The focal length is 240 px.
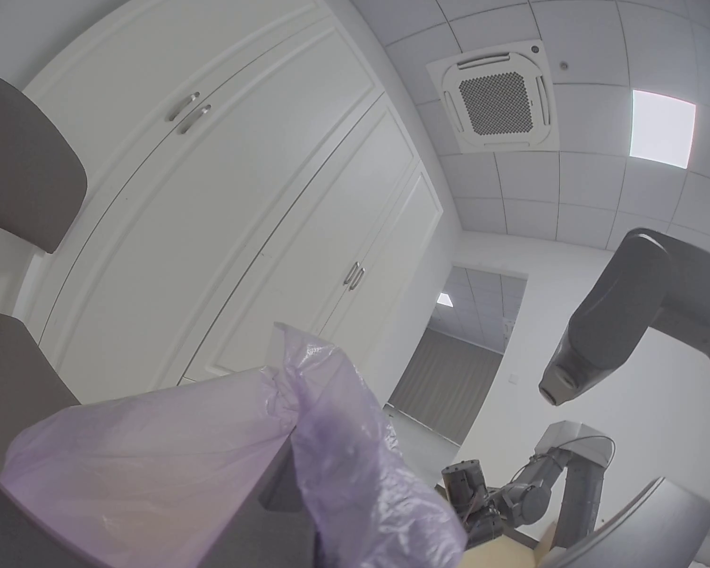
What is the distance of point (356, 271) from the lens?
1.012 meters

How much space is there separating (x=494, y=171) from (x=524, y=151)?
386 mm

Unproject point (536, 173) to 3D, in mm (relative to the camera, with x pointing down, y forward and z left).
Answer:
(-1003, 1863, -1677)

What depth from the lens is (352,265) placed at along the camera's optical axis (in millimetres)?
990

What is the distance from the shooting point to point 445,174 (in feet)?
8.338

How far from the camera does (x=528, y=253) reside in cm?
250.6

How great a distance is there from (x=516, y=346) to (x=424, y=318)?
1.058 m

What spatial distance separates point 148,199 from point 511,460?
287.0cm

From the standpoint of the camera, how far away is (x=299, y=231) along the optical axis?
0.779 m

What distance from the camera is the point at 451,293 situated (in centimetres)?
488.5

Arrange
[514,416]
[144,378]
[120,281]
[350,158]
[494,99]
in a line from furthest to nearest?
[514,416] → [494,99] → [350,158] → [144,378] → [120,281]

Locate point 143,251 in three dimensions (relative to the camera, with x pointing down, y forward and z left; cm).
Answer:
(-8.4, 45.8, 50.5)

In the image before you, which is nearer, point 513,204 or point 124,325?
point 124,325

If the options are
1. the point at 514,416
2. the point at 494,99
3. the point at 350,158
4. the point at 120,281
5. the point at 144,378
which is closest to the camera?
the point at 120,281

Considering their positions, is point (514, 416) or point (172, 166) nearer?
point (172, 166)

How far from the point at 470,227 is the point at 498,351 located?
4385 mm

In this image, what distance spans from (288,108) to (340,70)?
313mm

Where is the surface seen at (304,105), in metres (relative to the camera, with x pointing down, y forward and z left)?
(-0.588, 0.685, 0.149)

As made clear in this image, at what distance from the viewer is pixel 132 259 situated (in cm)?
44.2

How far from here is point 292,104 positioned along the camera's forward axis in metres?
0.655

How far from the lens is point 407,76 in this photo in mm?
1737

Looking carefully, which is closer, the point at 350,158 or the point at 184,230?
the point at 184,230

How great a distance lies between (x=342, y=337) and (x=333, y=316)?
0.124m
